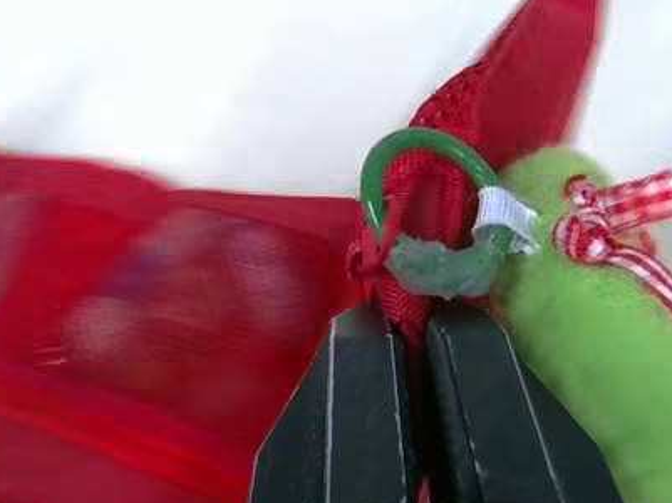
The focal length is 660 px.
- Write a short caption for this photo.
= A dark gripper pinches red fabric beside a green ring and a fuzzy green item with a checked ribbon.
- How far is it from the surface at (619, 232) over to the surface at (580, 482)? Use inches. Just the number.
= 2
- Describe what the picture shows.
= Two dark gripper fingers hold a strip of red fabric with a green ring around it, next to a fuzzy green item with red-and-white ribbon and a blurry red mesh-like material, against a white background.
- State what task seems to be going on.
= The gripper seems to be holding or moving a red fabric item by its gathered end.
